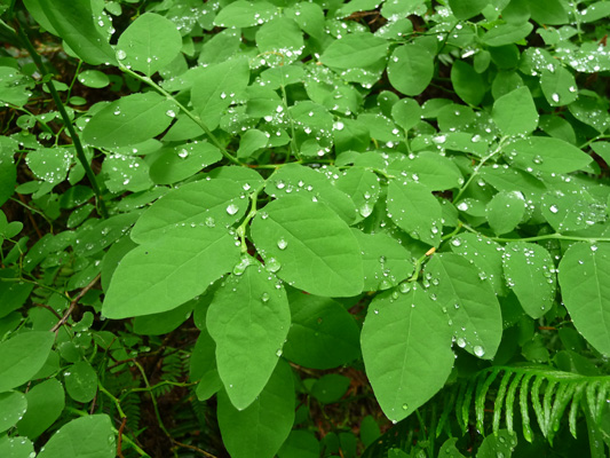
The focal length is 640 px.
Ignore everything else; how wide is the small green leaflet located at (248, 330) (cm)? Round it. Tell me briefly.
Answer:
The small green leaflet located at (248, 330): about 2 cm.
From this vantage point, how far off is the small green leaflet located at (248, 330) (cm)? Round it. Tell me briefly.
Answer:
Around 15 cm.
Compute the norm of the vector from the twig located at (74, 303) to the small green leaflet located at (248, 330). (in cm) Round it. Tell me briefly.
Answer:
Roughly 11 cm.
What's the depth to the plant stem located at (65, 120) (cm)? Round it. Tell me briefly.
Answer:
It's roughly 21 cm from the lens.
The small green leaflet located at (248, 330) — real length (cm)? Round it. Tell me briefly.
Answer:
I'd guess 4 cm.
Quick one: depth of the twig located at (74, 303) (cm)? Round it. Tell me briefly.
Answer:
24 cm, roughly.
